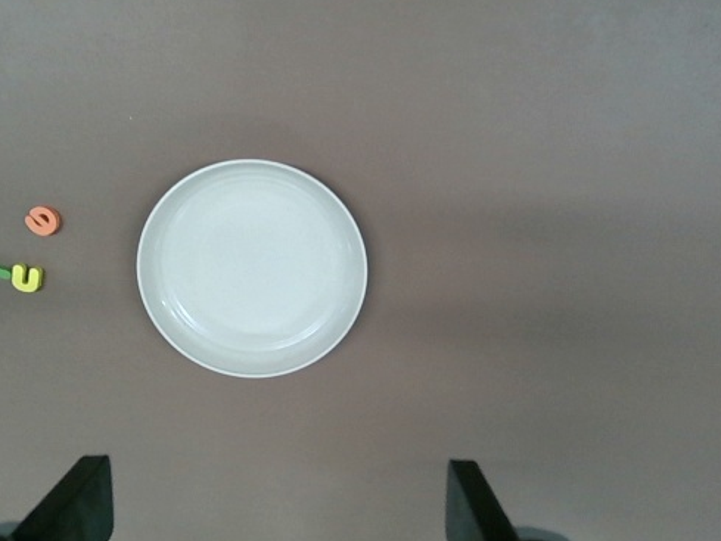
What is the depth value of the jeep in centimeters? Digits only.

Not found.

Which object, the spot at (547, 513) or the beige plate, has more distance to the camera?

spot at (547, 513)

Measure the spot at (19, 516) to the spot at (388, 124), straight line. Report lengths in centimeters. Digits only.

55.1

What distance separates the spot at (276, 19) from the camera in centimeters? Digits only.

45.2

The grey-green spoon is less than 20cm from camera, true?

Not visible.

